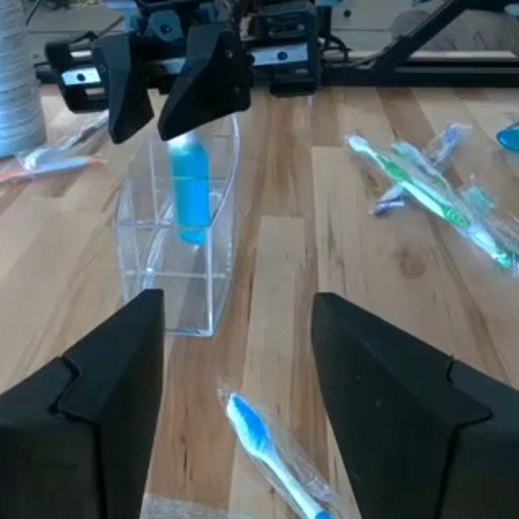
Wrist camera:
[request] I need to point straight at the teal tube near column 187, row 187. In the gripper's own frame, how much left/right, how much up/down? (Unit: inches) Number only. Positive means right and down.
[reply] -0.5, 1.6
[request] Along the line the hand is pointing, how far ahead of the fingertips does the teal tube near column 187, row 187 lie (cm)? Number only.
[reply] 25.9
